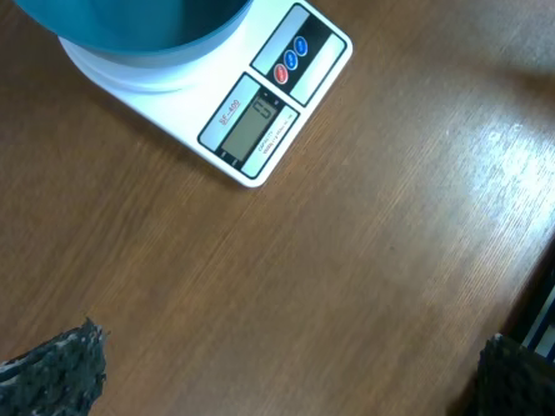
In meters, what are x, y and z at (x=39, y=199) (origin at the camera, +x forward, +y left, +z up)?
(0.327, 0.186, 0.007)

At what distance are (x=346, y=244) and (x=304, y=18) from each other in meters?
0.19

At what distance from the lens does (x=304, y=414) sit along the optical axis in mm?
335

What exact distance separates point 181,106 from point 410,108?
0.646ft

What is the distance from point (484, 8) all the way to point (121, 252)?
390 mm

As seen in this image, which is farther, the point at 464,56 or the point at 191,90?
the point at 464,56

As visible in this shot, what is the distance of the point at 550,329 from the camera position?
0.34m

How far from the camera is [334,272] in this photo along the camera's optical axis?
343 mm

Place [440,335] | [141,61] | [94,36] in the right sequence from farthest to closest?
[440,335] → [94,36] → [141,61]

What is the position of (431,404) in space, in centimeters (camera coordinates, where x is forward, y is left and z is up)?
(34.5, -13.5, -17.2)

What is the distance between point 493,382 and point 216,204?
0.884 feet

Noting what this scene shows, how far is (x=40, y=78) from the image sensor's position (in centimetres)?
33.2

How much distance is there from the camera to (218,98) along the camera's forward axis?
12.57 inches

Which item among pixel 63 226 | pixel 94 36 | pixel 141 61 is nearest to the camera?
pixel 141 61

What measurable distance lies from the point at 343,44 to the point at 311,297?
214 mm

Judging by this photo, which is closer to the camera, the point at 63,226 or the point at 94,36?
the point at 94,36

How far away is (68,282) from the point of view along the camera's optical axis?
32.5cm

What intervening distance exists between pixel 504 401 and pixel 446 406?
30.8 cm

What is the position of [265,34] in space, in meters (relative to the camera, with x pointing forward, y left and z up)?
(0.325, 0.009, 0.139)

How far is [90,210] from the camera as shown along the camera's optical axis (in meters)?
0.33

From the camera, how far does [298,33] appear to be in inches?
13.00

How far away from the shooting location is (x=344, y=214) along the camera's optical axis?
34.7cm
